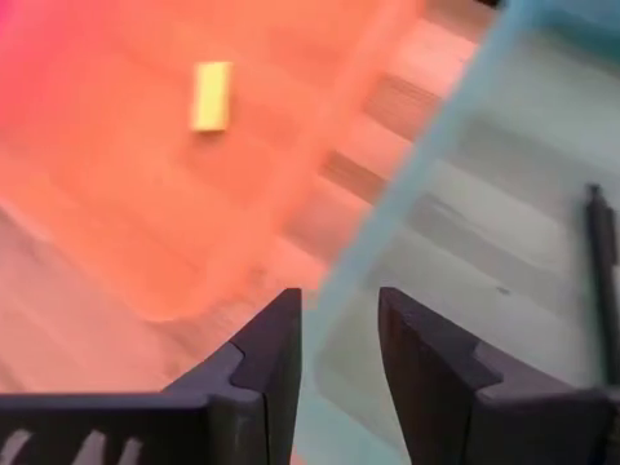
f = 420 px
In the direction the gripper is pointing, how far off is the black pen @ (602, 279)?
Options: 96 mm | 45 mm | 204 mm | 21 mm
96 mm
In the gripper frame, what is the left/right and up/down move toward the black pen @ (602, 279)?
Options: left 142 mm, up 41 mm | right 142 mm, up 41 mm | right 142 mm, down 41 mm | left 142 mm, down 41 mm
right 142 mm, down 41 mm
